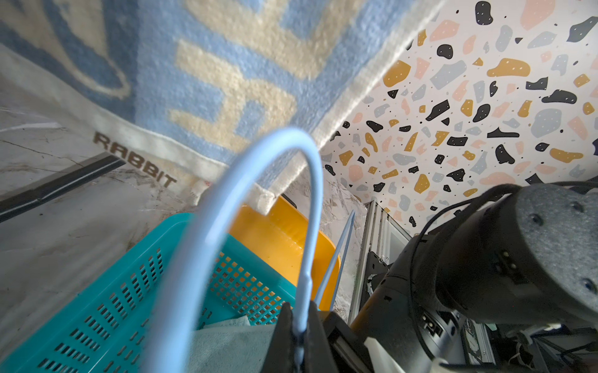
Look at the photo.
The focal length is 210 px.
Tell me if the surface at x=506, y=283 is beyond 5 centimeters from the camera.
yes

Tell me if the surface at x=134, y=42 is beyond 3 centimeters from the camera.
yes

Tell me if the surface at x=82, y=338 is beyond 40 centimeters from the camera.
no

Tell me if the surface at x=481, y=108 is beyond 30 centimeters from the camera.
yes

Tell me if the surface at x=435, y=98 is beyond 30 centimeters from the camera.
yes

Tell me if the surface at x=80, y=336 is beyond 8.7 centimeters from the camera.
yes

